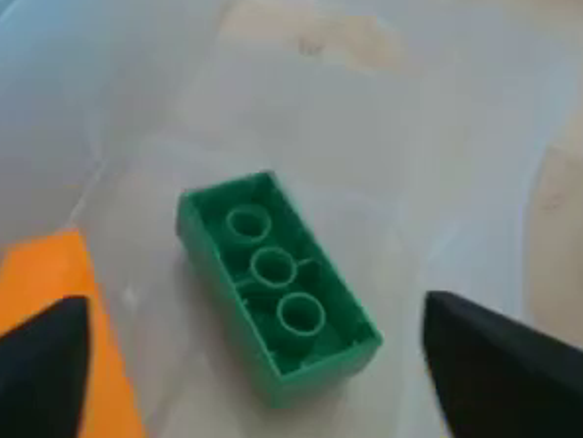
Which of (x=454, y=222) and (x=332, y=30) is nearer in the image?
(x=454, y=222)

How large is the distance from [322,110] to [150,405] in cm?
14.0

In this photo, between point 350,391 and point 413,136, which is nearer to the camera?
point 350,391

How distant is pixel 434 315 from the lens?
108 mm

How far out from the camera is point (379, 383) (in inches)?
7.67

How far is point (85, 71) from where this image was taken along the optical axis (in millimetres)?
203

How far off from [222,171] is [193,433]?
3.82 inches

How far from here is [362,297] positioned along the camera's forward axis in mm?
212

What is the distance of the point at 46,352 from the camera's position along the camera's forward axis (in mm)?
80

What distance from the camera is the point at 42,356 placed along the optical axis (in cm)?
7.8

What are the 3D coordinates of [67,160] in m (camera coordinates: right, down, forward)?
(-0.076, -0.020, 0.208)

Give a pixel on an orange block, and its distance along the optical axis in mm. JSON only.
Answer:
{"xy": [110, 435], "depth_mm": 141}

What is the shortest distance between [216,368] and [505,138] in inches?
6.19

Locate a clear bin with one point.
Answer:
(148, 77)

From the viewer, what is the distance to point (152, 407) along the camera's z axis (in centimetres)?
17.7

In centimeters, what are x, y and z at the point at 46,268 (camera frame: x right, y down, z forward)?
(-6.2, 1.3, 15.4)

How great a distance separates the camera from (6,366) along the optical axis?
7.3 cm

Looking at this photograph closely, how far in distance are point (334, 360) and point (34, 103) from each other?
0.110 metres

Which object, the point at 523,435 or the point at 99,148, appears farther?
the point at 99,148

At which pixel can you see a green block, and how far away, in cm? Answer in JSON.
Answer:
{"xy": [277, 279], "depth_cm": 18.7}
